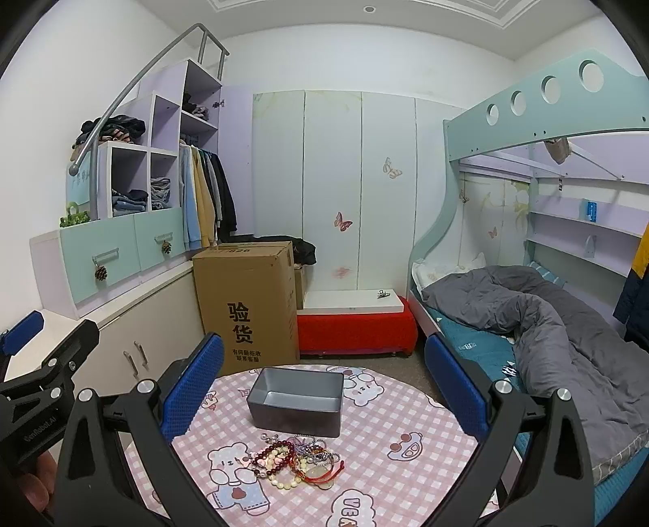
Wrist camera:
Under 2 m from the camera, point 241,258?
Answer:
yes
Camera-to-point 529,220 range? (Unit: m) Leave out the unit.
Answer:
1.57
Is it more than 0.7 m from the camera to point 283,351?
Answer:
yes
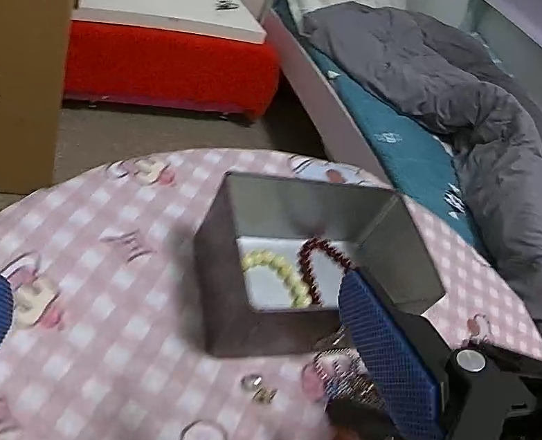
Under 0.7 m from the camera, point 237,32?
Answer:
no
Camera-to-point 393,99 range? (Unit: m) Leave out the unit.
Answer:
1.23
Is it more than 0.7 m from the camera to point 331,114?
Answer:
yes
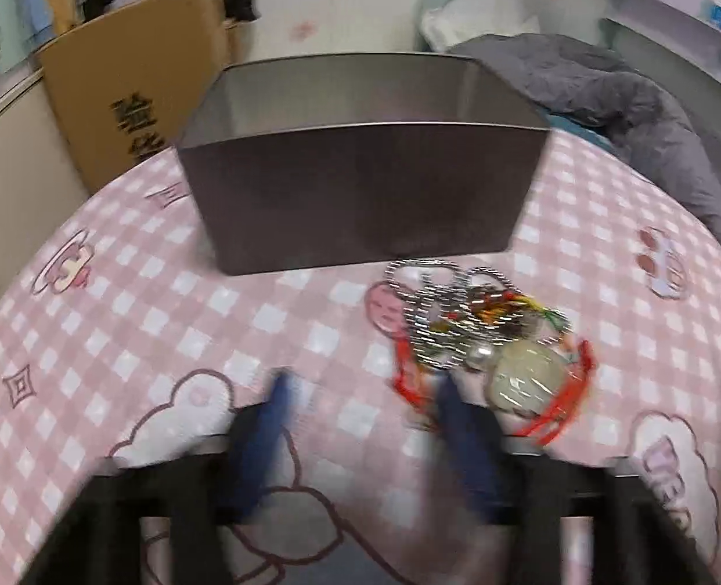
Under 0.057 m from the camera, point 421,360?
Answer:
no
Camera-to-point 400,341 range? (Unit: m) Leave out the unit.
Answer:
0.14
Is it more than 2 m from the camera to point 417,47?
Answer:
no
